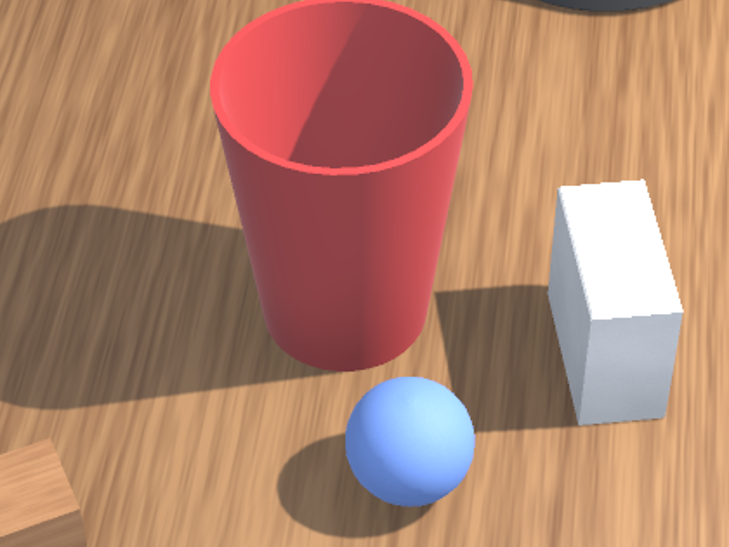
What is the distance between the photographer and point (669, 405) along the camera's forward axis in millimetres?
707

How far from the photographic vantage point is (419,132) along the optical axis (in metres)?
0.70

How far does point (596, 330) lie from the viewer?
0.66 meters

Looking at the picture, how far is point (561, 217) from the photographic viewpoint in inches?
27.43

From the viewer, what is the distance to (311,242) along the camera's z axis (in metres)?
0.66

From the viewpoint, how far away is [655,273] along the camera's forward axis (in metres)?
0.67

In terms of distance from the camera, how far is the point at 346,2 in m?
0.68

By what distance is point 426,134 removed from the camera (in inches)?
27.48
